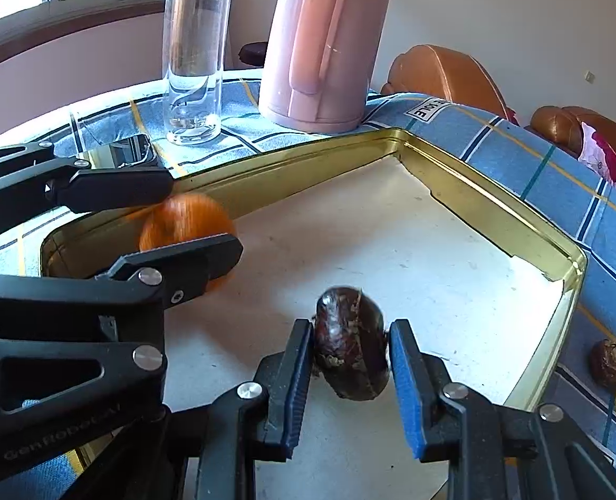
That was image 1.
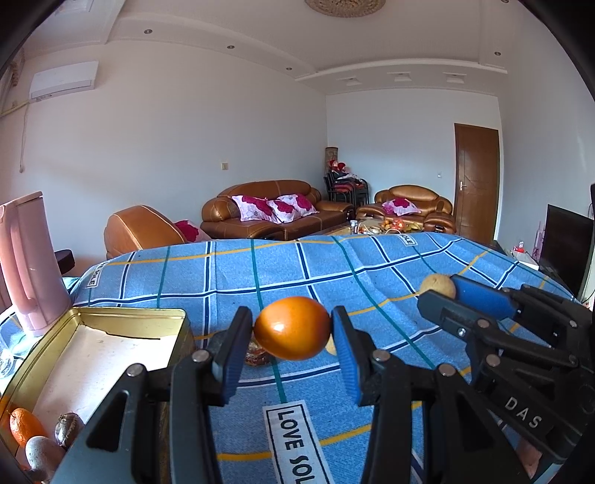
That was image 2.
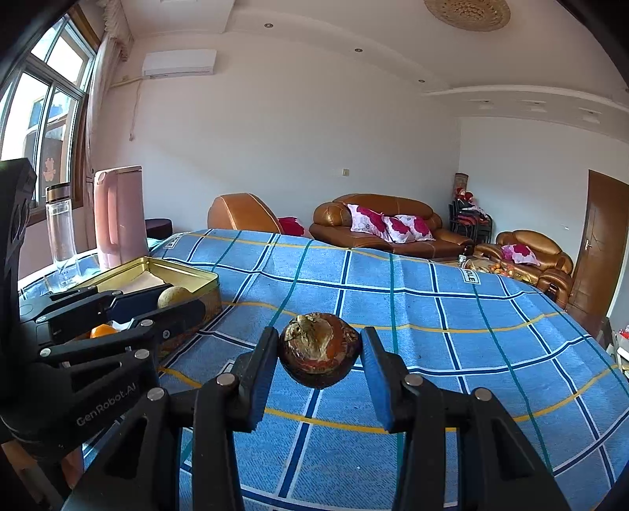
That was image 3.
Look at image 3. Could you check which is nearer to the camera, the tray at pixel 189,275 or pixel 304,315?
Pixel 304,315 is nearer the lens.

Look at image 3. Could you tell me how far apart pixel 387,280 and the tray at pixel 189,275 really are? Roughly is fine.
Just about 12 inches.

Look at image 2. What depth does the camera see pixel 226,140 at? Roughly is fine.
103 inches or so.

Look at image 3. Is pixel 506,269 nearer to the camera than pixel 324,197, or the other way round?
That's pixel 506,269.

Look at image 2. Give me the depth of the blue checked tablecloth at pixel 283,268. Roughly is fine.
Looks like 14 inches.

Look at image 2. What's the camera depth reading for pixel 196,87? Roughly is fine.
It's 81 inches away.

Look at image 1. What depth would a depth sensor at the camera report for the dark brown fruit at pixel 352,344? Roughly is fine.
That's 4 inches.

